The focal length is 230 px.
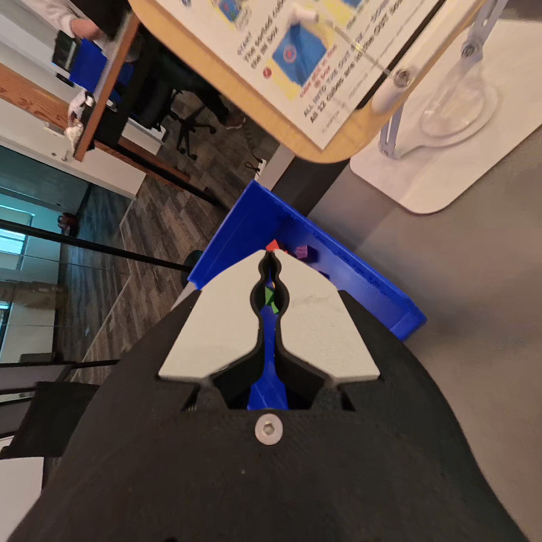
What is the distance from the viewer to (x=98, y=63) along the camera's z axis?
1157 mm

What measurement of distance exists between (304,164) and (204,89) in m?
1.988

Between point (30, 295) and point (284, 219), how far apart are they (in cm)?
665.6

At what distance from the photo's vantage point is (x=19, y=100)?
5.257ft

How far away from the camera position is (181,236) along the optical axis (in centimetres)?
238.2

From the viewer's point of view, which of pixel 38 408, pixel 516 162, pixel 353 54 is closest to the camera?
pixel 353 54

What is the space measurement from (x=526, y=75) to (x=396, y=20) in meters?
0.217

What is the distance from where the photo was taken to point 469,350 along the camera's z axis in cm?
23.5

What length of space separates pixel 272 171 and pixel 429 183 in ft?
0.984

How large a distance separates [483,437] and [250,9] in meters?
0.413

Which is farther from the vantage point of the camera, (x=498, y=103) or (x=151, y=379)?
(x=498, y=103)

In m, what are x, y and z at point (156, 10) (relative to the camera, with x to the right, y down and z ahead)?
(-0.086, -0.196, 0.171)

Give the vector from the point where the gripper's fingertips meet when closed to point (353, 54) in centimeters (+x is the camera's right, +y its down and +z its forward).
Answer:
(6.1, -15.0, 2.6)

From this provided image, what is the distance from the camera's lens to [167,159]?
3098 millimetres

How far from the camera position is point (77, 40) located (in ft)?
3.547

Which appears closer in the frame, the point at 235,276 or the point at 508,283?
the point at 235,276

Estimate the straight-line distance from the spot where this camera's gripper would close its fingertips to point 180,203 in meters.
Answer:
2.729

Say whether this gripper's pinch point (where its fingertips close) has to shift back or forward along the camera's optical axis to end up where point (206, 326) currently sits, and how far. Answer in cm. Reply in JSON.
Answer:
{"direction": "back", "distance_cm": 6.5}

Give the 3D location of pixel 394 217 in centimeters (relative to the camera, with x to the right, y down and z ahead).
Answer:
(16.8, -7.2, 31.0)

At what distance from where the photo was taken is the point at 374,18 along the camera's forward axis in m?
0.162

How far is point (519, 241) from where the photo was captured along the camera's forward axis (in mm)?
229

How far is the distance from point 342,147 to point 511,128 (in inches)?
8.64

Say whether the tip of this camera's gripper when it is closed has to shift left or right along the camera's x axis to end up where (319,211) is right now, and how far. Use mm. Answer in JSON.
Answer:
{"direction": "right", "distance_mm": 83}

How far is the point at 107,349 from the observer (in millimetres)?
2981

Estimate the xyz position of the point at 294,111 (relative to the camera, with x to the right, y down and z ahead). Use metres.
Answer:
(0.018, -0.128, 0.182)

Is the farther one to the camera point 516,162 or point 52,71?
point 52,71

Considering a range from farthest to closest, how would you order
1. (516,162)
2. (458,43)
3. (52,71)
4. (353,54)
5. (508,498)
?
(52,71), (458,43), (516,162), (508,498), (353,54)
